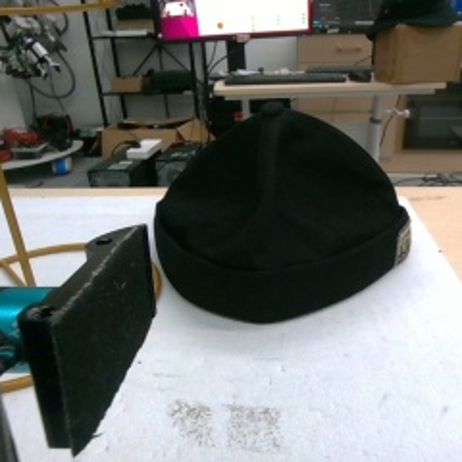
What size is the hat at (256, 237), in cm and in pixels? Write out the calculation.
Actual size: about 17.2 cm
Edges: (180, 292), (371, 156)
Size in the image = sqrt((371 - 180)^2 + (292 - 156)^2) = 234 px
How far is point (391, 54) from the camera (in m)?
1.384
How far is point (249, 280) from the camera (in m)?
0.242
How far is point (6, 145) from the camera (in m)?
2.627
